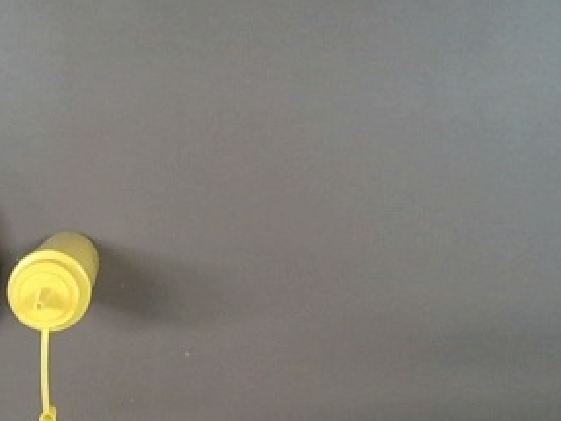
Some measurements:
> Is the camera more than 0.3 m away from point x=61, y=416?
yes
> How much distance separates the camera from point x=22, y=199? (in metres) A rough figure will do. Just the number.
0.54
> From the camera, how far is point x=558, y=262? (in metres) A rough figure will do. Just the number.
0.60
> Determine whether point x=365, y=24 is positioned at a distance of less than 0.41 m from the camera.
no
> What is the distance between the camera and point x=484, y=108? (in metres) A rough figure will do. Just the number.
0.59
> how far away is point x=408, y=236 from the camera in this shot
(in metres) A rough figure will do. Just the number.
0.59
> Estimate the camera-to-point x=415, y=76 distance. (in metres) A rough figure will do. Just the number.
0.58
